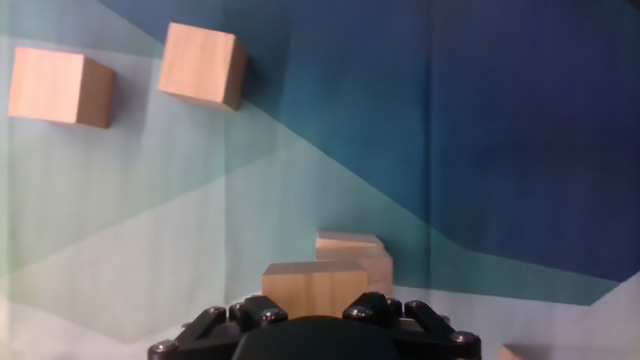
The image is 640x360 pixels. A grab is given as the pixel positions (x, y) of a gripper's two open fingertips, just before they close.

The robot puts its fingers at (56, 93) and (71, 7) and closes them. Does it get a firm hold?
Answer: No

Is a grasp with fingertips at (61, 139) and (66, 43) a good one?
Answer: Yes

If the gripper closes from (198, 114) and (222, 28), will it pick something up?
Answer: Yes

